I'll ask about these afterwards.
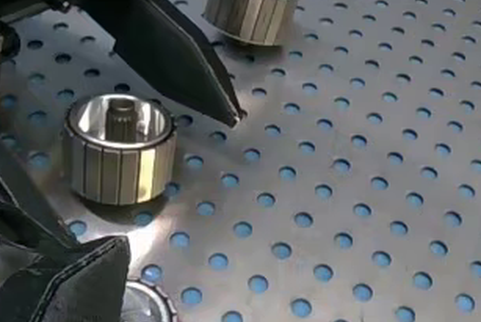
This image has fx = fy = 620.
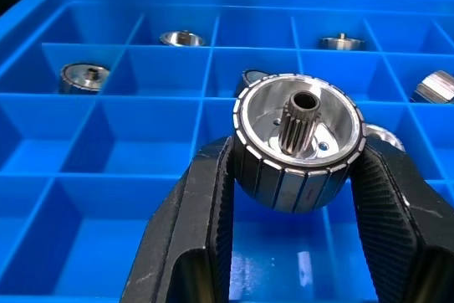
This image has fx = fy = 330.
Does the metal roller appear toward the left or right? right
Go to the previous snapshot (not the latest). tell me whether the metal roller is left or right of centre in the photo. left
